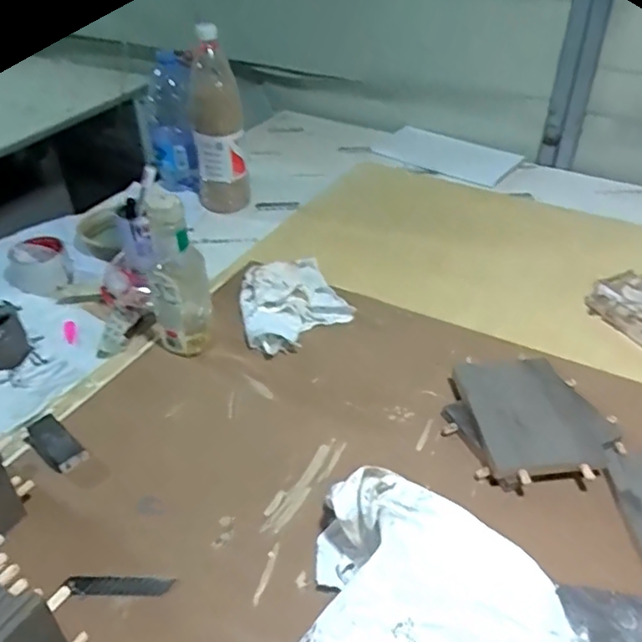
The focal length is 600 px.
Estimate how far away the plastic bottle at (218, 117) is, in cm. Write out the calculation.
Edge pixels: (203, 21), (229, 213)
True size ≈ 32.9 cm
Apparent size = sqrt((229 - 203)^2 + (213 - 21)^2) = 194 px
Depth = focal length * true size / apparent size = 600 * 32.9 / 194 = 101.8 cm
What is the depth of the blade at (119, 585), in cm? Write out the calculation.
Edge pixels: (63, 585), (171, 586)
True size ≈ 9.5 cm
Apparent size = sqrt((171 - 63)^2 + (586 - 585)^2) = 108 px
Depth = focal length * true size / apparent size = 600 * 9.5 / 108 = 52.8 cm
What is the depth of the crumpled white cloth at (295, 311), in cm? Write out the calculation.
Edge pixels: (240, 309), (355, 309)
True size ≈ 15.8 cm
Apparent size = 355 - 240 = 115 px
Depth = focal length * true size / apparent size = 600 * 15.8 / 115 = 82.4 cm
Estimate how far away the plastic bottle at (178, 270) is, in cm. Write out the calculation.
Edge pixels: (161, 186), (184, 355)
True size ≈ 20.3 cm
Apparent size = sqrt((184 - 161)^2 + (355 - 186)^2) = 171 px
Depth = focal length * true size / apparent size = 600 * 20.3 / 171 = 71.2 cm
